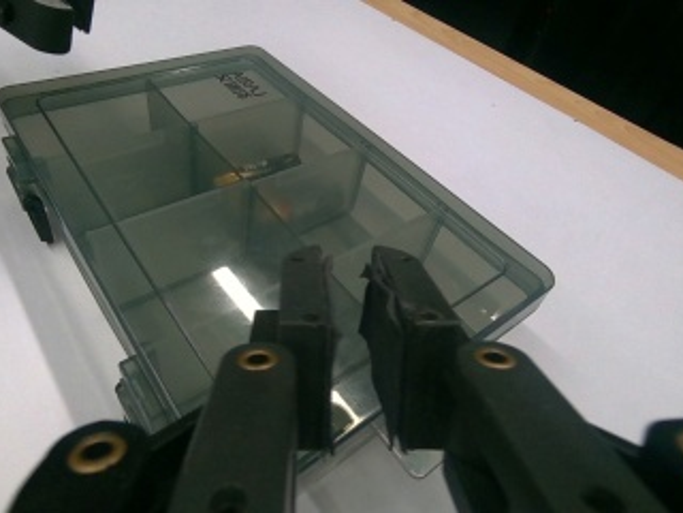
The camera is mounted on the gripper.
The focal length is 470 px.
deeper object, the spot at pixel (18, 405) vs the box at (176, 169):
The box at (176, 169).
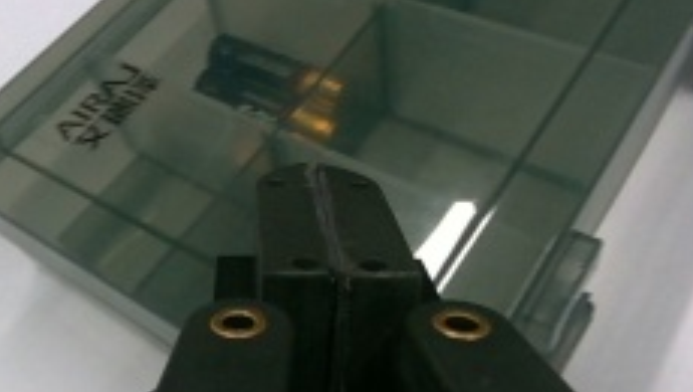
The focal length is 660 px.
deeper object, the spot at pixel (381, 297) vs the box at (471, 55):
The box at (471, 55).
